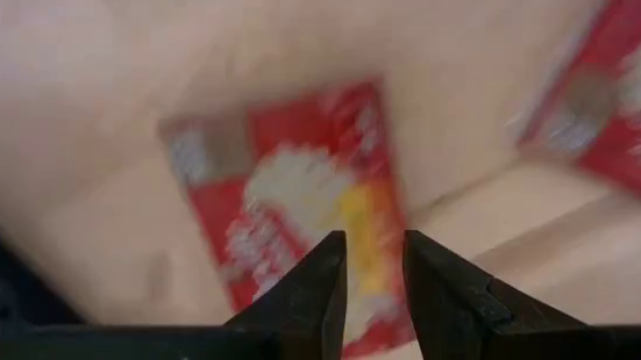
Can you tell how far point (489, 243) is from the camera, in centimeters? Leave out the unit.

21.6

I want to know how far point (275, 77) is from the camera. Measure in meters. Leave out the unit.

0.176

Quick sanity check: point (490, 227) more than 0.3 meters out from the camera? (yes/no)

no

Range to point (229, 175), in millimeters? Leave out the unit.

175

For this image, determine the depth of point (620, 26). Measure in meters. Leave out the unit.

0.159

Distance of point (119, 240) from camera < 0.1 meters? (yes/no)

no

